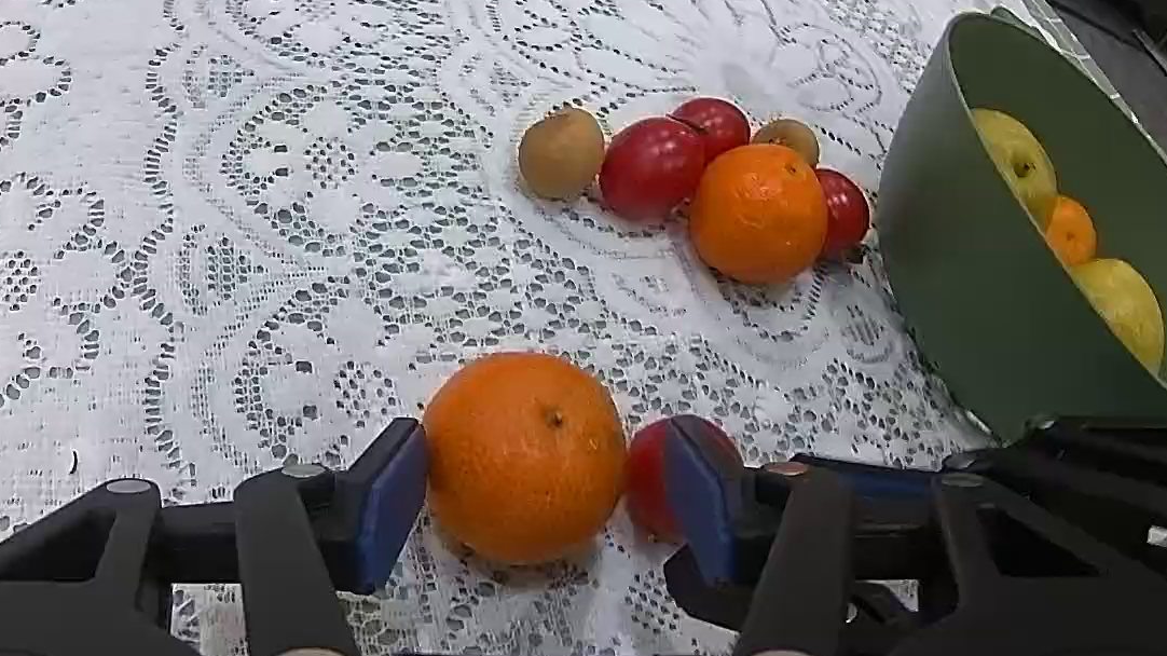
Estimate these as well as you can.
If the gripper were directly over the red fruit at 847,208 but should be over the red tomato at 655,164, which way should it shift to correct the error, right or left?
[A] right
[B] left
B
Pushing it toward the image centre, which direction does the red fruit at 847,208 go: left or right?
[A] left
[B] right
A
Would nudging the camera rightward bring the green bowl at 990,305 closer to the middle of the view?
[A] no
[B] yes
B
